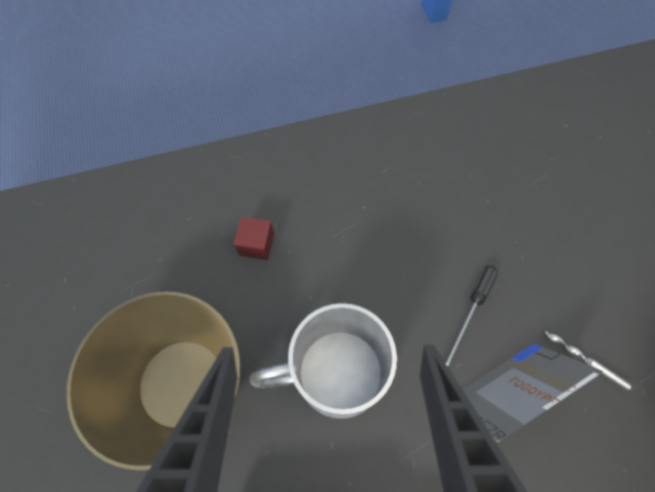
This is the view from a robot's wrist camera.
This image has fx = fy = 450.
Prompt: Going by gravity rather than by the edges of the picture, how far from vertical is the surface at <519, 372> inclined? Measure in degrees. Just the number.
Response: 29

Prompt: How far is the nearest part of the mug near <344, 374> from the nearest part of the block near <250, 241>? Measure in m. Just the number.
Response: 0.096

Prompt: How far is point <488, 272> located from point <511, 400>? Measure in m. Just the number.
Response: 0.127

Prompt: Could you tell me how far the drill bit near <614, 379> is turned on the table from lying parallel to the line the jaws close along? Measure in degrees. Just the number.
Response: 38

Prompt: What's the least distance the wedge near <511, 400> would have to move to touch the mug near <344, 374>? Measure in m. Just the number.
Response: 0.060

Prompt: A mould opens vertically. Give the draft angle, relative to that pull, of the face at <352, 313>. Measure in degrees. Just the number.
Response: 1

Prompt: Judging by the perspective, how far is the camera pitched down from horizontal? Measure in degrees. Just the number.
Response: 67

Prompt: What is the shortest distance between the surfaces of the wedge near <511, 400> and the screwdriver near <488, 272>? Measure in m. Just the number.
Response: 0.021

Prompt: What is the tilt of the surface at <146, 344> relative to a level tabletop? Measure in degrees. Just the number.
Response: 63

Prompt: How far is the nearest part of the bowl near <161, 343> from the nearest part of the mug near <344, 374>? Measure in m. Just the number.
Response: 0.008

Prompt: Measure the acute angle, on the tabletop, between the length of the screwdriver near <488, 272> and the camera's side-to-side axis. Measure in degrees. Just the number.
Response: 60

